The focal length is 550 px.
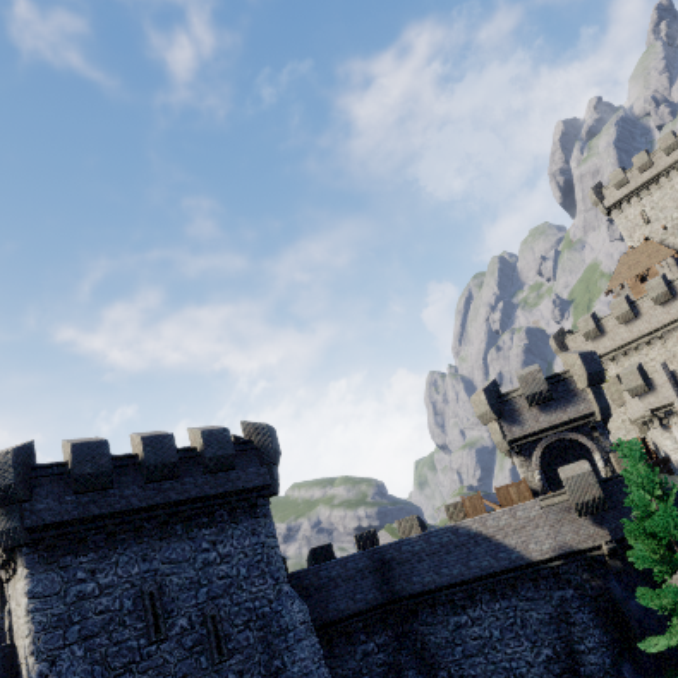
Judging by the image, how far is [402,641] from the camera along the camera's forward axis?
2588cm

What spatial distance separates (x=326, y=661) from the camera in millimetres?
24400

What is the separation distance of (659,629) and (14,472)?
25.2 metres

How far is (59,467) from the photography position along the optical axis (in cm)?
1963

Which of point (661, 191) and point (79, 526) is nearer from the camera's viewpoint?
point (79, 526)

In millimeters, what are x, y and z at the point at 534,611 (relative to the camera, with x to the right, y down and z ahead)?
(8882, 12452, 24175)

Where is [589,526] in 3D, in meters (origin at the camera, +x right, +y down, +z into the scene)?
(11.09, 8.35, 23.84)

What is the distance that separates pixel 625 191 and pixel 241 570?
53.7 meters

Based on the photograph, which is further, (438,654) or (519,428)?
(519,428)

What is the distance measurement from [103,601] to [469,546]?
16.0 metres

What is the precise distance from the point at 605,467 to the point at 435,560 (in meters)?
10.1

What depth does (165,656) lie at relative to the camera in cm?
1900

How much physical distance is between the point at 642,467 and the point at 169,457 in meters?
17.9

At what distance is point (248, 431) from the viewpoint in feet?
81.7

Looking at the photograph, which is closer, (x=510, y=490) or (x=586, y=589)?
(x=586, y=589)

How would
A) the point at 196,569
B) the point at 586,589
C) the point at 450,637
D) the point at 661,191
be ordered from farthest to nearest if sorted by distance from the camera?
the point at 661,191 > the point at 450,637 > the point at 586,589 > the point at 196,569

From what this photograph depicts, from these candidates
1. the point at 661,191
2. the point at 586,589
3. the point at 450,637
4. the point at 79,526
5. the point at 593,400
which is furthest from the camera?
the point at 661,191

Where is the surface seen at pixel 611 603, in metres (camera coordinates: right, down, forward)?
(11.79, 11.48, 23.05)

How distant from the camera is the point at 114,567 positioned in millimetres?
19455

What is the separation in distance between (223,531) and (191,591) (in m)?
2.68

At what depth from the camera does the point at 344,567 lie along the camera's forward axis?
26129 millimetres

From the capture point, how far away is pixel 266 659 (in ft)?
68.7

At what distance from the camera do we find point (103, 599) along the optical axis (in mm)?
18783
